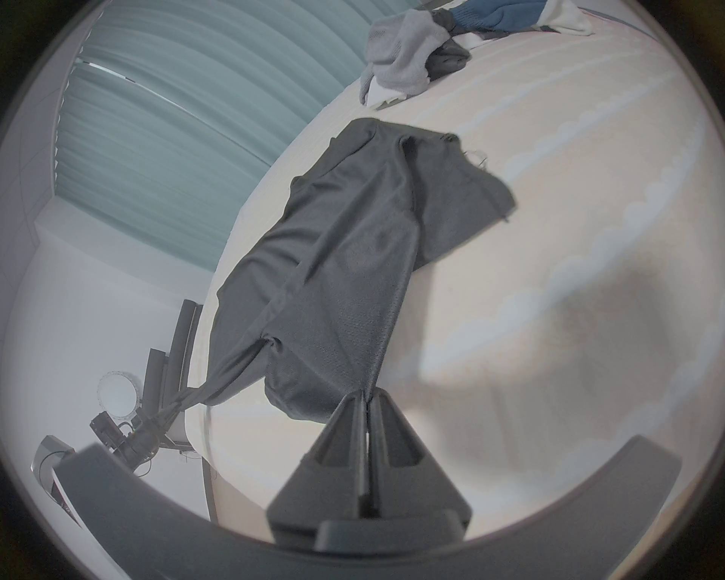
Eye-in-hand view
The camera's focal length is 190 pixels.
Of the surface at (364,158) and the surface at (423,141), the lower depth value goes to the surface at (423,141).
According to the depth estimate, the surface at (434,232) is 4.5 inches from the camera.
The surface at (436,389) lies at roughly 3.4 inches from the camera.
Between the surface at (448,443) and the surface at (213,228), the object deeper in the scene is the surface at (213,228).
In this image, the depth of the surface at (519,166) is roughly 3.5 inches.
